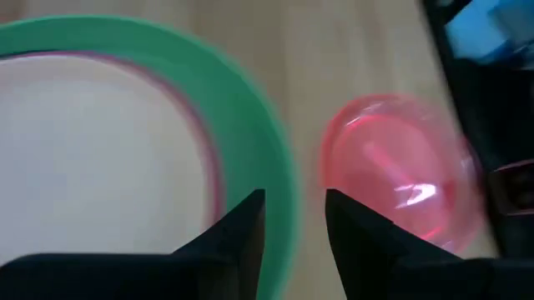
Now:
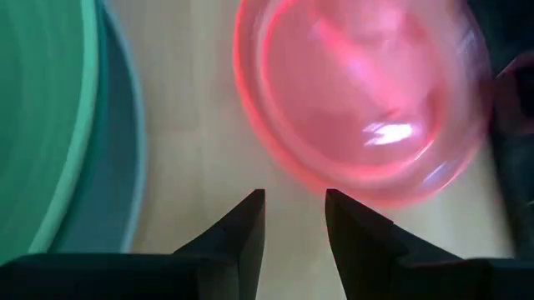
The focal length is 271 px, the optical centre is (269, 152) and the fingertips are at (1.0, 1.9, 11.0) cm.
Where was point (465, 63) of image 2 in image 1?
[467, 173]
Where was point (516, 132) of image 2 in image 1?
[510, 213]
